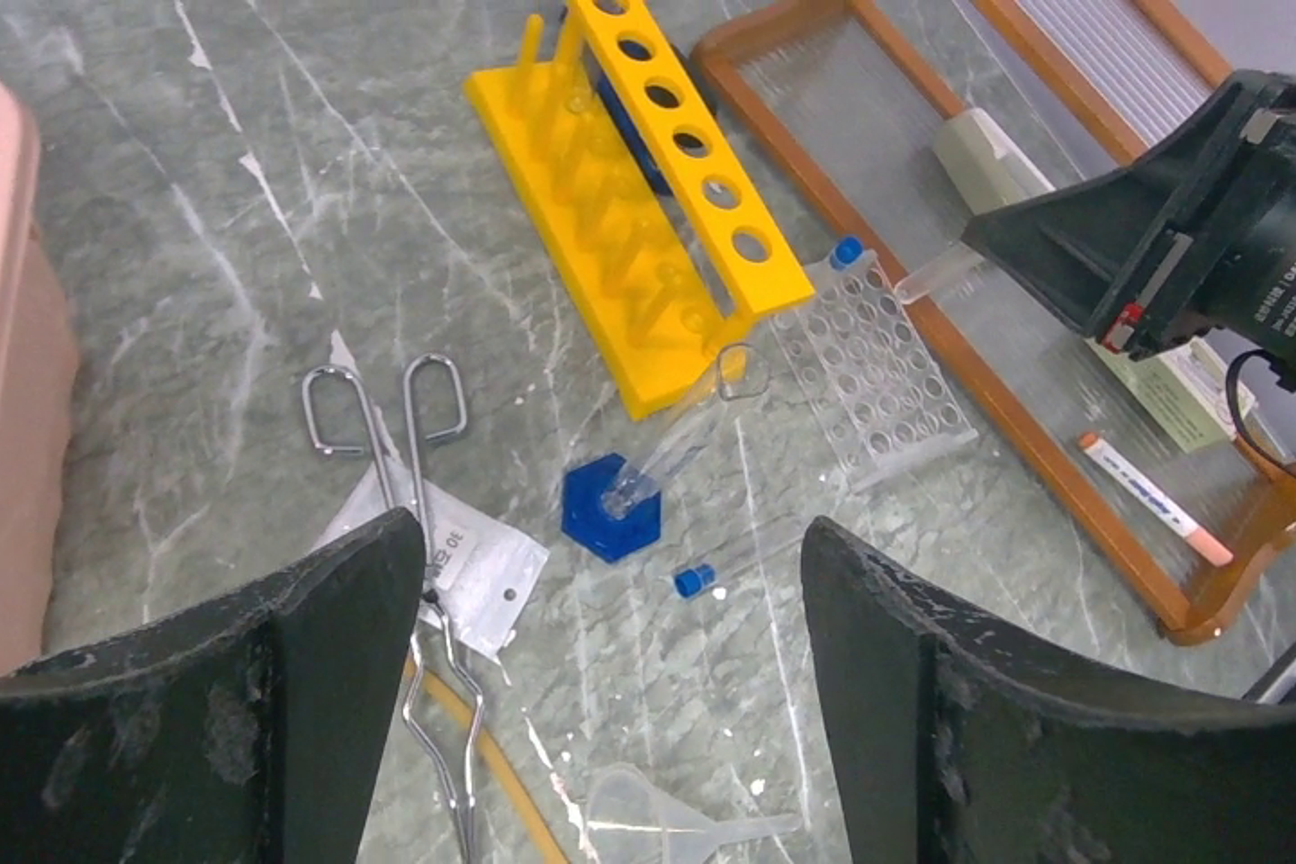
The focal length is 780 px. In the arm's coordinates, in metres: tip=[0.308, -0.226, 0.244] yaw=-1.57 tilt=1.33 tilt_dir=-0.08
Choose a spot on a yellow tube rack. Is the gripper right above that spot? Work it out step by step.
Yellow tube rack: at (540, 116)
Spot straight below the gripper: (470, 678)
Gap right in the image ≈ 0.006 m
Gap up in the image ≈ 0.319 m
Image right, in the arm's axes = (cos(yaw), sin(yaw)) = (cos(-1.57), sin(-1.57)) = (0.001, -1.000)
Image up, in the arm's axes = (-sin(yaw), cos(yaw)) = (1.000, 0.001)
Move = gap right * image right + gap up * image up = 0.006 * (0.001, -1.000) + 0.319 * (1.000, 0.001) = (0.319, -0.006) m
Goal = tip + move = (0.308, -0.226) + (0.319, -0.006) = (0.627, -0.232) m
Distance to move = sqrt(0.319^2 + (-0.006)^2) = 0.319 m
Lined up (within 0.02 m)? 0.319 >= 0.02, so no
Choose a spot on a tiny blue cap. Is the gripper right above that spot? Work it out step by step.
Tiny blue cap: at (693, 576)
Spot straight below the gripper: (470, 678)
Gap right in the image ≈ 0.106 m
Gap up in the image ≈ 0.055 m
Image right, in the arm's axes = (cos(yaw), sin(yaw)) = (cos(-1.57), sin(-1.57)) = (0.001, -1.000)
Image up, in the arm's axes = (-sin(yaw), cos(yaw)) = (1.000, 0.001)
Move = gap right * image right + gap up * image up = 0.106 * (0.001, -1.000) + 0.055 * (1.000, 0.001) = (0.055, -0.106) m
Goal = tip + move = (0.308, -0.226) + (0.055, -0.106) = (0.363, -0.332) m
Distance to move = sqrt(0.055^2 + (-0.106)^2) = 0.119 m
Lined up (within 0.02 m)? 0.119 >= 0.02, so no
